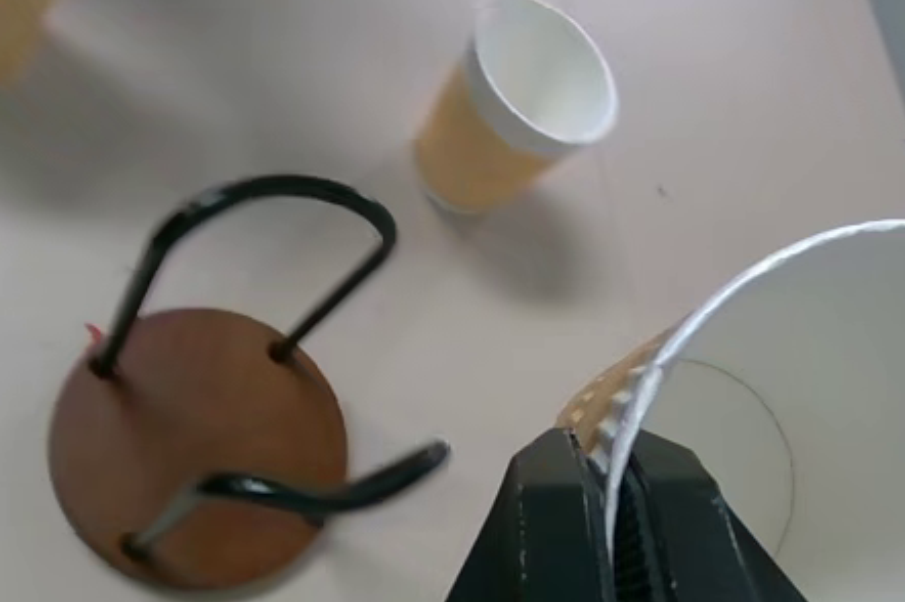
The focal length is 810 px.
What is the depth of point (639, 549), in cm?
7.0
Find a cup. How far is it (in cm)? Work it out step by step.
Position in the image: (562, 93)
Opposite edges: (476, 211), (569, 19)
Span in the image = √((569 − 476)² + (211 − 19)²) = 213 px
Actual span ≈ 9.8 cm
Distance from the camera = focal length × actual span ÷ span in the image = 810 × 9.8 ÷ 213 = 37.3 cm
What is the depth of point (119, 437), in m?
0.281
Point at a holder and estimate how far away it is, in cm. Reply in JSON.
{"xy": [197, 435], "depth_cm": 29.6}
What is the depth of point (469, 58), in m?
0.334
